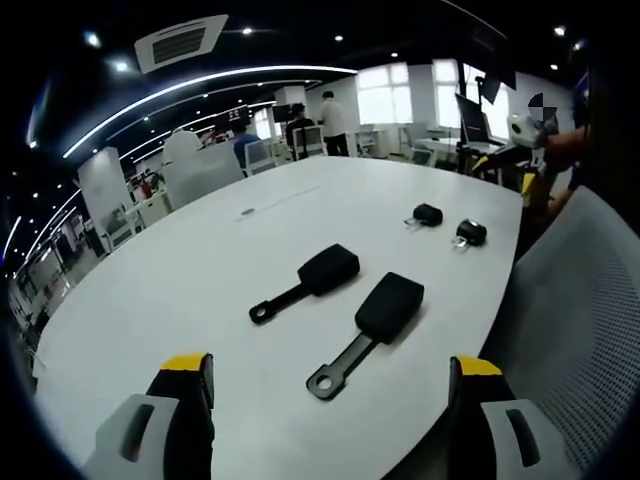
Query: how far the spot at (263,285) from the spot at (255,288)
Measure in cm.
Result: ~1.3 centimeters.
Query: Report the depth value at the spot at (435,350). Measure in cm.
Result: ~18.5 centimeters.
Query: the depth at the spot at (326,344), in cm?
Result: ~21.3 centimeters.
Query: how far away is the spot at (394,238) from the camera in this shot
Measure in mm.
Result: ~359 millimeters.
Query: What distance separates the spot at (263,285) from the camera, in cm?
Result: ~30.0 centimeters.
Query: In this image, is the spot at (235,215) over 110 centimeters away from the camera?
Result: No.
